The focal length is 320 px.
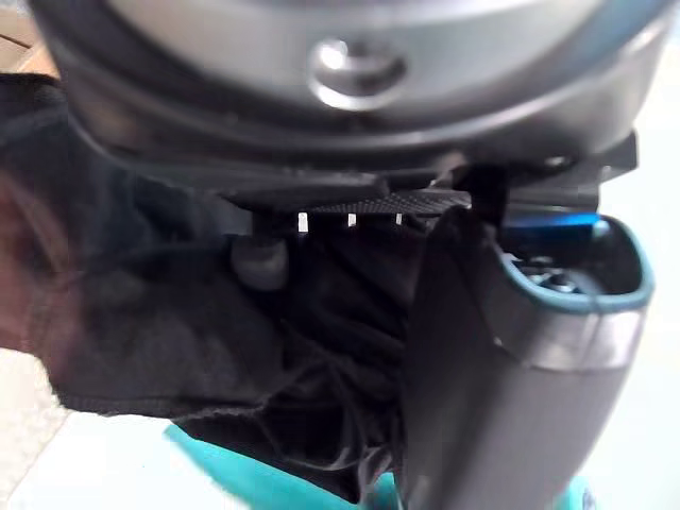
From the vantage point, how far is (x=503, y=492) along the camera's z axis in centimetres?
6.3

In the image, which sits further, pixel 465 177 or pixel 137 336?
pixel 137 336

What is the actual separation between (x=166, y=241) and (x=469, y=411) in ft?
0.290

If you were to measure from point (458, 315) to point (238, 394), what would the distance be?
0.065m

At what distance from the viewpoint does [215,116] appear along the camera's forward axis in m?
0.048

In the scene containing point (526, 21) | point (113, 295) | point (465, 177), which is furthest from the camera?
point (113, 295)

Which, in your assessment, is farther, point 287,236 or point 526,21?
point 287,236

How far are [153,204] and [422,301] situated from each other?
0.255ft

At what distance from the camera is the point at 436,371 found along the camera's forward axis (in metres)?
0.065

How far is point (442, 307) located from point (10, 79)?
149mm

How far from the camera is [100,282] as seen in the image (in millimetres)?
82

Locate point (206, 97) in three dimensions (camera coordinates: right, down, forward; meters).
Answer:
(-0.022, -0.026, 0.046)

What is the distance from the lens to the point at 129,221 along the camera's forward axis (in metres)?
0.087

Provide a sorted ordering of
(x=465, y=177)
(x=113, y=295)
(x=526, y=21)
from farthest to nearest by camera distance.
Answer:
(x=113, y=295) > (x=465, y=177) > (x=526, y=21)

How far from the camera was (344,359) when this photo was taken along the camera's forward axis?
0.318 feet

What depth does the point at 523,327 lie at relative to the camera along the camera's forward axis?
46 mm

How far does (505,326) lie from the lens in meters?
0.048

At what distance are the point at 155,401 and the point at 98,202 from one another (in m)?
0.055

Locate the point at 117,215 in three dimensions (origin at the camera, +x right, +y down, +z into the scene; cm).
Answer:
(-6.4, -1.5, 8.5)

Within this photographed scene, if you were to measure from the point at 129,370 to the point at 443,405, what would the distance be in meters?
0.079

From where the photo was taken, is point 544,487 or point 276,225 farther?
point 276,225

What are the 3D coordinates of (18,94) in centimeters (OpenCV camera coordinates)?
(-10.4, -5.5, 9.5)

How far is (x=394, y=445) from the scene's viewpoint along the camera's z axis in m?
0.094
